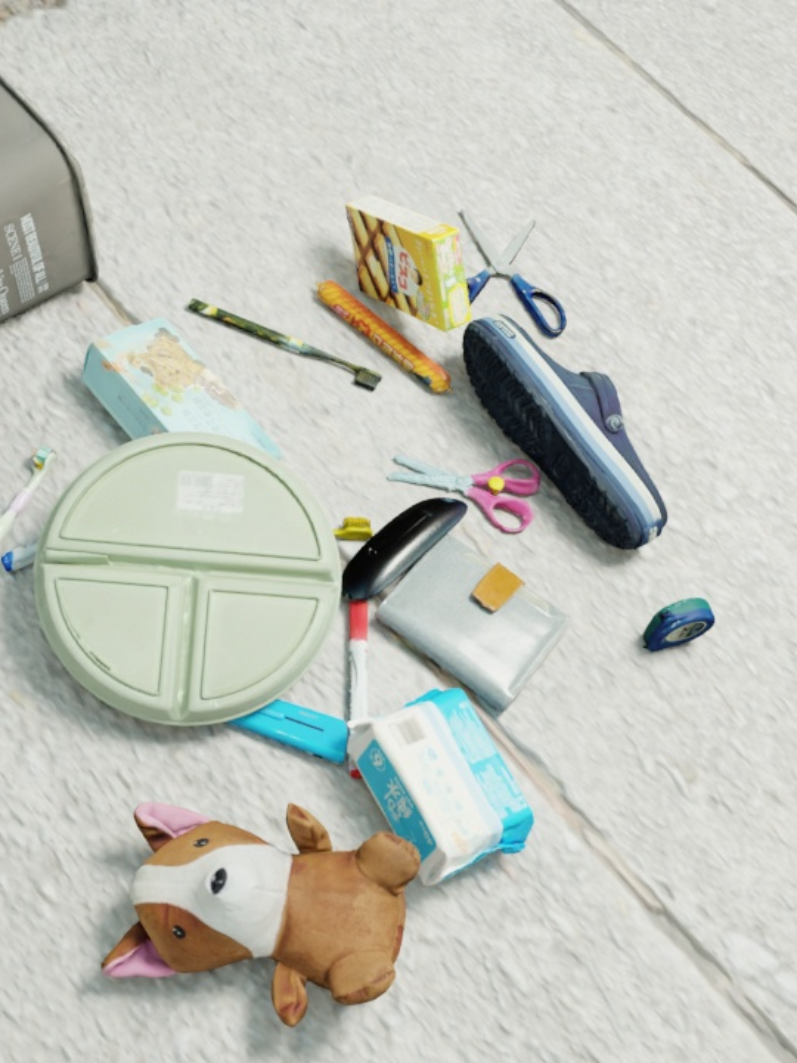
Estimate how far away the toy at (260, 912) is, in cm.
91.1
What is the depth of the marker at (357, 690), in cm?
105.3
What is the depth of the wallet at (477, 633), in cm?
109.2
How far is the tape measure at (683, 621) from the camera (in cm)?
111.0
